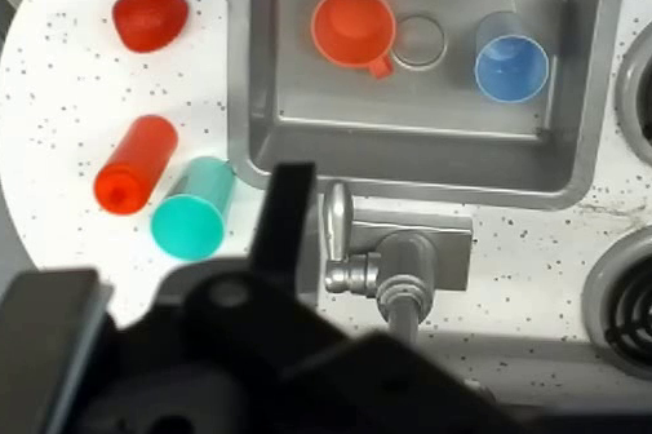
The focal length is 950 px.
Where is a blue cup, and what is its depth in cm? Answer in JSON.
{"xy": [510, 66], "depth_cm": 63.5}
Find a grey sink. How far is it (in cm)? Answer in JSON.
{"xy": [595, 70], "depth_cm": 62.7}
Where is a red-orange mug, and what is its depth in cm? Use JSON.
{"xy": [355, 27], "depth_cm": 65.7}
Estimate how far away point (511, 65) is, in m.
0.634
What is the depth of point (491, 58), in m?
0.637
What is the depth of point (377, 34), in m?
0.651
